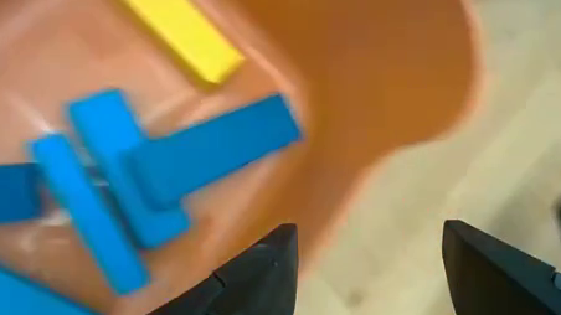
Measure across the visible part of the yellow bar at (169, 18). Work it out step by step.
True span ≈ 2.5 cm
Edge pixels: (154, 33), (189, 0)
Apparent span = √((189 − 154)² + (33 − 0)²) = 48 px
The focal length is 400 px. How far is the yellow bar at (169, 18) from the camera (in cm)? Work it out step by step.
Distance from the camera = focal length × true span ÷ apparent span = 400 × 2.5 ÷ 48 = 20.8 cm
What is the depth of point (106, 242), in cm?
17.3
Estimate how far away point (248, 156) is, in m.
0.205
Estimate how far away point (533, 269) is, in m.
0.076
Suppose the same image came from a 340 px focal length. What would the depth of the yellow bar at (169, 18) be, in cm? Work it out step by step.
Distance from the camera = focal length × true span ÷ apparent span = 340 × 2.5 ÷ 48 = 17.7 cm
